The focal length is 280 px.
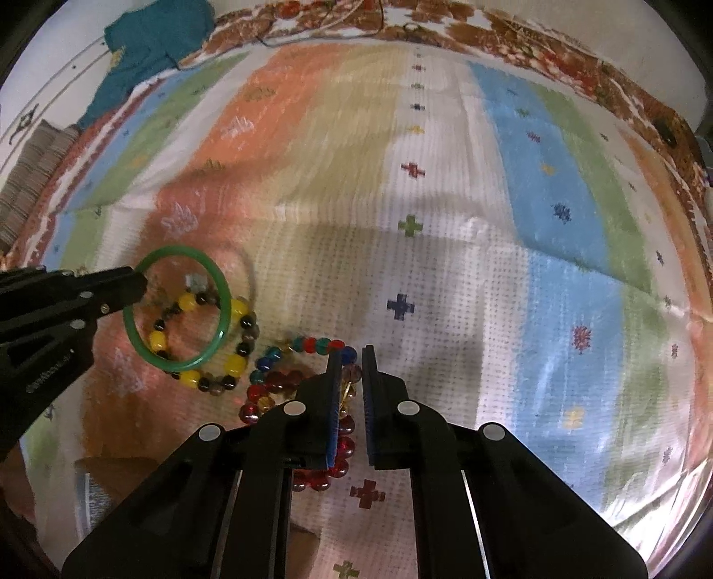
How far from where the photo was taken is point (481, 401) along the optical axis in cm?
13.9

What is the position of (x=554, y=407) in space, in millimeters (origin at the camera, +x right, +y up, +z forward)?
(132, -77, 134)

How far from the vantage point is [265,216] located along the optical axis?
19.2 cm

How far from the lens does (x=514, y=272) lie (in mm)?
162

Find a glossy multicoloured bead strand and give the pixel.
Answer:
[312, 343]

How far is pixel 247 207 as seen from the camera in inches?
7.66

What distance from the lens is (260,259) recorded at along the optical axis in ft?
0.595

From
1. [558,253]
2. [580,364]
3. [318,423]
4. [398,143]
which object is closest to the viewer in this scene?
[318,423]

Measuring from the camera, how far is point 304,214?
0.187 meters

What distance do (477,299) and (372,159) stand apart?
0.450 feet

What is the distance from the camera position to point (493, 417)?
135 mm

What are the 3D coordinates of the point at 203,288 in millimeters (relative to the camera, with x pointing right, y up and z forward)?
(-108, 2, 173)

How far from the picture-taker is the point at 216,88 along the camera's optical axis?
0.286 m

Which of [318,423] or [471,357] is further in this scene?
[471,357]

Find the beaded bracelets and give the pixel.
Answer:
[284,382]

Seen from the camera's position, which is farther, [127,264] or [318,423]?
[127,264]

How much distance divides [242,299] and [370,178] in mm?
128

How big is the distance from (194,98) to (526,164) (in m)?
0.450

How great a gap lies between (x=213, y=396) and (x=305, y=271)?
0.102 metres
